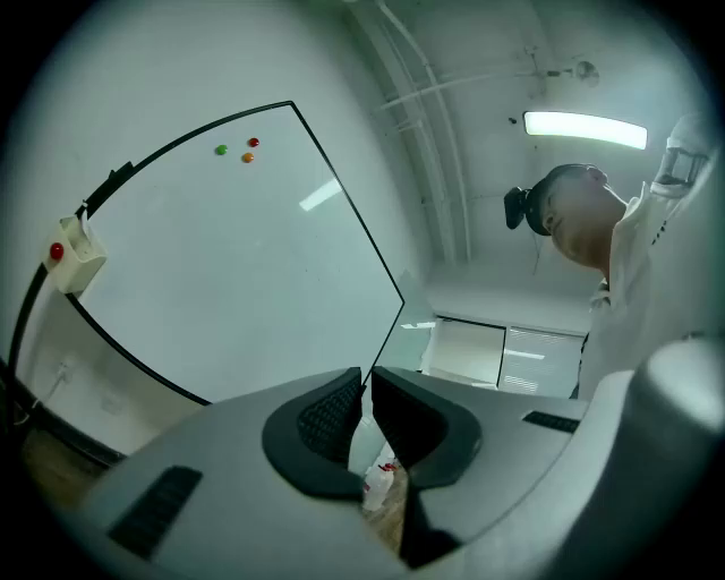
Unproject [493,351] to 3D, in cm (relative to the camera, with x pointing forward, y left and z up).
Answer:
(183.0, -167.5, -83.2)

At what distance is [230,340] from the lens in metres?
0.391

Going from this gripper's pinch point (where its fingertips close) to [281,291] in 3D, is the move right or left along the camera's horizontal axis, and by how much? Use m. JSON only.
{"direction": "left", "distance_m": 0.265}

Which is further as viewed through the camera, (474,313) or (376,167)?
(474,313)

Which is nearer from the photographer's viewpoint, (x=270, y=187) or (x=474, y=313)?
(x=270, y=187)

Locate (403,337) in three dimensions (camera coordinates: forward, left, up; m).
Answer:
(1.540, -0.374, -0.462)

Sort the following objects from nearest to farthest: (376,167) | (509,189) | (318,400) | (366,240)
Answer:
(318,400) < (366,240) < (376,167) < (509,189)

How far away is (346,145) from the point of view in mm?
1049

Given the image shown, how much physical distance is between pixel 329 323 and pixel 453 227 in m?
2.407

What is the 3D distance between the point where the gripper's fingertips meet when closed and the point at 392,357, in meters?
1.414

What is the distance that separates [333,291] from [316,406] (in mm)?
611

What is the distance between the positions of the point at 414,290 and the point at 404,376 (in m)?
1.824

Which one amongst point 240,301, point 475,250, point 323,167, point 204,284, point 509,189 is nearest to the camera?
point 204,284

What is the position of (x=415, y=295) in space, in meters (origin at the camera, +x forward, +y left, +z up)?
(1.819, -0.560, -0.082)

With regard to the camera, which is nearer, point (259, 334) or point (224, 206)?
point (224, 206)

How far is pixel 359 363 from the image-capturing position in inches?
31.93

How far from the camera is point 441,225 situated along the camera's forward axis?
2.165 meters

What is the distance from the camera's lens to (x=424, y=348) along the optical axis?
1954 mm

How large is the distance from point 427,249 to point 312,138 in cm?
234.1

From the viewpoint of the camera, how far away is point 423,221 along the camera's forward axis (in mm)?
2323

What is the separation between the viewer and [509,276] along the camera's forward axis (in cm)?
206.6

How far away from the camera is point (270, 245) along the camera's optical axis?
468mm

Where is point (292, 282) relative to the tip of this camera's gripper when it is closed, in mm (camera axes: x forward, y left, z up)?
(423, 239, 70)

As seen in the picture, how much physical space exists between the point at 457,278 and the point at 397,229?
1.404 metres

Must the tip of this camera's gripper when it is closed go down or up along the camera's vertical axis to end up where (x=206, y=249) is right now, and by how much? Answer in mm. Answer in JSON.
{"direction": "up", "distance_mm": 149}

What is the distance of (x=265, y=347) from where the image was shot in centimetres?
46.8

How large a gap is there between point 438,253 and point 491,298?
110.7 cm
